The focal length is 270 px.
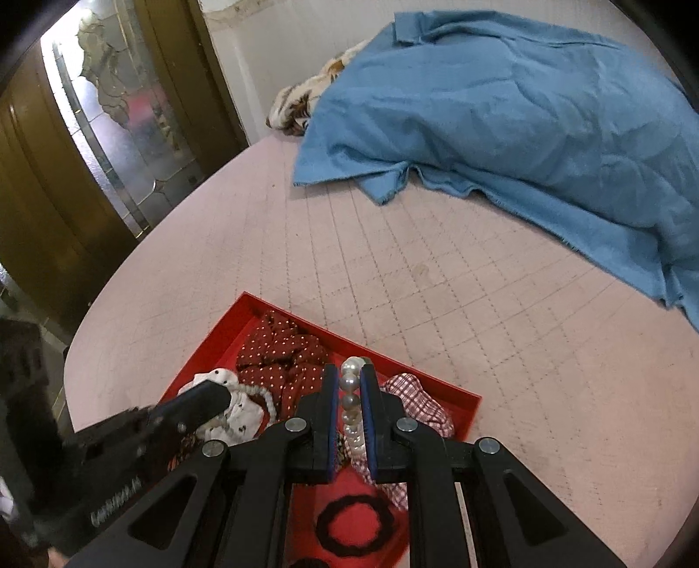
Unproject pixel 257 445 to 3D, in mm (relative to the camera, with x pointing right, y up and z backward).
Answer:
(-25, -40, -66)

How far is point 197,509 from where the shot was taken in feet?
0.133

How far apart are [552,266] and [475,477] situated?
314 millimetres

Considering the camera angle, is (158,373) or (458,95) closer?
(158,373)

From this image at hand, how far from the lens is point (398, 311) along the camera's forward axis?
26.1cm

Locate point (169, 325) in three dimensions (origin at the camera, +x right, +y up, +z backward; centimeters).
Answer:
(-22.9, -3.1, -29.6)

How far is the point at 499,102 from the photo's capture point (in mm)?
256

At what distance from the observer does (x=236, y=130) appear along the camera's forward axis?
33.12 inches

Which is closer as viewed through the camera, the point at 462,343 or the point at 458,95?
the point at 462,343

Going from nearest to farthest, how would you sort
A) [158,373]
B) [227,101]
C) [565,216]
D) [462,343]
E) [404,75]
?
[462,343] → [158,373] → [565,216] → [404,75] → [227,101]

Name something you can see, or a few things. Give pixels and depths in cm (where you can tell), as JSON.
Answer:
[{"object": "glass door", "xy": [109, 109]}, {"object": "checked scrunchie", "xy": [419, 406], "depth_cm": 17.1}, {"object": "black hair tie", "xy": [354, 528]}, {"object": "pearl bracelet", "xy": [350, 393]}, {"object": "blue cloth", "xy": [524, 105], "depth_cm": 23.6}, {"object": "dark red dotted scrunchie", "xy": [279, 349], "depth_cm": 21.3}]

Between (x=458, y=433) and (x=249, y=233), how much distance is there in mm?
365

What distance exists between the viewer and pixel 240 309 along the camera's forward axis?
25.8 centimetres

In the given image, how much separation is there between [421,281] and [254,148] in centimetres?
56.7

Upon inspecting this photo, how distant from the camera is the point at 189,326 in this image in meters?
0.289

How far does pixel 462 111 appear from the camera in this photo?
0.283 m

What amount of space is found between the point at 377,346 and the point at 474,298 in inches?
4.47

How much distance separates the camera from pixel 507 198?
32.7cm
